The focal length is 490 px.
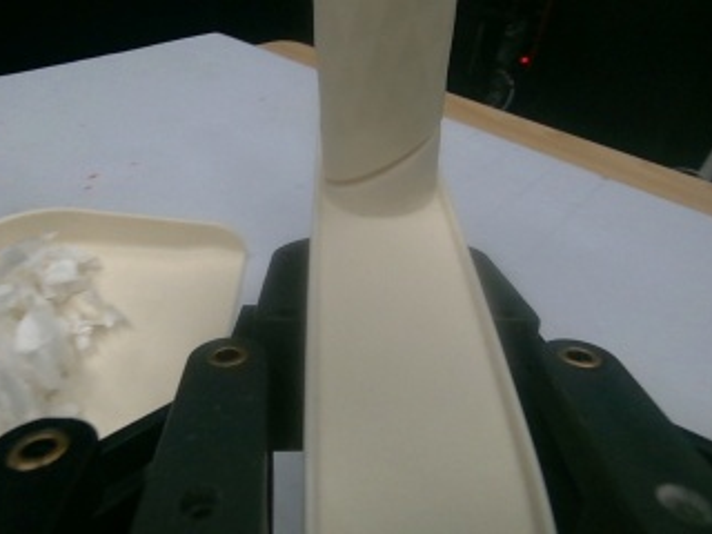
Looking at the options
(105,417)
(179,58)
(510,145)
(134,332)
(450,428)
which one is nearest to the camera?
(450,428)

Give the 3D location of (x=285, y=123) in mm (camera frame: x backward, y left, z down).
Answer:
(-332, 49, -99)

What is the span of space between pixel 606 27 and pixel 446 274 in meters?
1.751

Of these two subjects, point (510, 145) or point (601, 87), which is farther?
point (601, 87)

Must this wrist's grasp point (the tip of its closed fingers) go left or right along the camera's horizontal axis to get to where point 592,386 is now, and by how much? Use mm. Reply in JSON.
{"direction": "right", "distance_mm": 28}

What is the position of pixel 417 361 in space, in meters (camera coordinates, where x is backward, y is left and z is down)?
(-0.074, -0.009, 0.014)

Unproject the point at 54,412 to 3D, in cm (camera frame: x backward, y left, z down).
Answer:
(-14.9, 9.6, 4.7)

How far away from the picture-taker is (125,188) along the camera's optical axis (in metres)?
0.252

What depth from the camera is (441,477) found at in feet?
0.200

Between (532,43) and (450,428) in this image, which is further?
(532,43)

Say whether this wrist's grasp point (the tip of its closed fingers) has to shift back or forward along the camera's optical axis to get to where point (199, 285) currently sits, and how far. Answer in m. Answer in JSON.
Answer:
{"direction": "forward", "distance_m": 0.088}

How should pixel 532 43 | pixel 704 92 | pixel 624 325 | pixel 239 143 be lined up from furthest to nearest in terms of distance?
pixel 532 43 > pixel 704 92 > pixel 239 143 > pixel 624 325

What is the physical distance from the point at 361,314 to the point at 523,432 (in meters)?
0.030

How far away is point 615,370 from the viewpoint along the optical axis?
70 millimetres

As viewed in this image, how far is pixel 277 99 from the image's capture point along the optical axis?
0.365 metres

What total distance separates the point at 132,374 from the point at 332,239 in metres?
0.108

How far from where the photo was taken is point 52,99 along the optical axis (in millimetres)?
330

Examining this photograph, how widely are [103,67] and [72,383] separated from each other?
0.325 m

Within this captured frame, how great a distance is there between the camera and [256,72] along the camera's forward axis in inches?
16.01

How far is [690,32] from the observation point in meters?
1.303

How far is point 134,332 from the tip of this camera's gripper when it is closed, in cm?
11.0

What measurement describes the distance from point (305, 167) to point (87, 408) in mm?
181

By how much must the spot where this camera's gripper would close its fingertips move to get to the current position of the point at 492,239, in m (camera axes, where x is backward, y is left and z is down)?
(-0.135, -0.065, -0.021)

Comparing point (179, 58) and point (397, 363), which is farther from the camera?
point (179, 58)

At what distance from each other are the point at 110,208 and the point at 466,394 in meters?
0.222

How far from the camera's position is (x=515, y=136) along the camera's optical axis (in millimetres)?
387

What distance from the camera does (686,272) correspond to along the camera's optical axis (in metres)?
0.241
